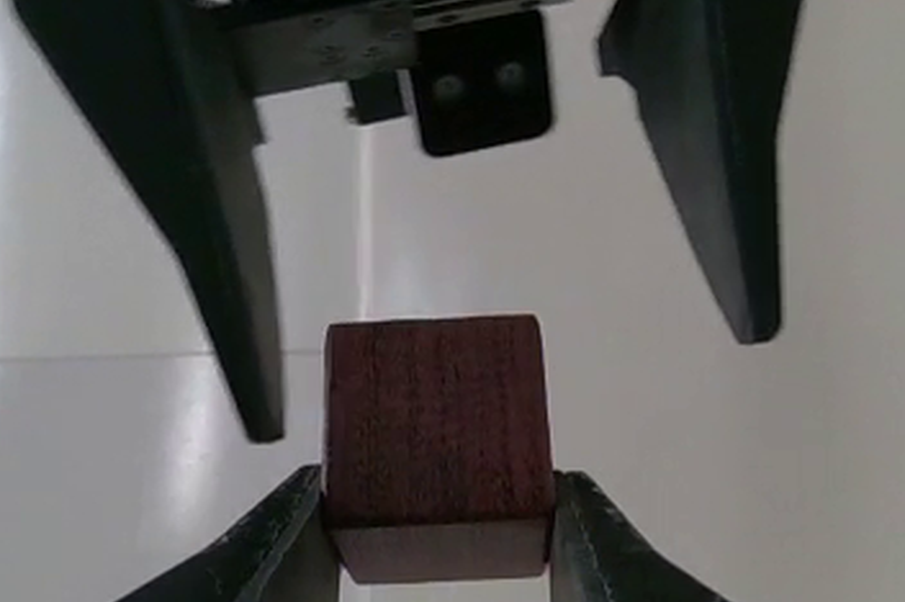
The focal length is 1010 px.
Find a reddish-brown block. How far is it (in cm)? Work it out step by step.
Location: (435, 407)
Opposite edges: (430, 322), (444, 579)
Apparent size = sqrt((444 - 430)^2 + (579 - 322)^2) = 257 px
Physical size ≈ 3.6 cm
Distance = focal length * physical size / apparent size = 1010 * 3.6 / 257 = 14.1 cm
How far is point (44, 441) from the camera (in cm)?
68.1
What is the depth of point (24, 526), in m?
0.677
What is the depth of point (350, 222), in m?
0.707
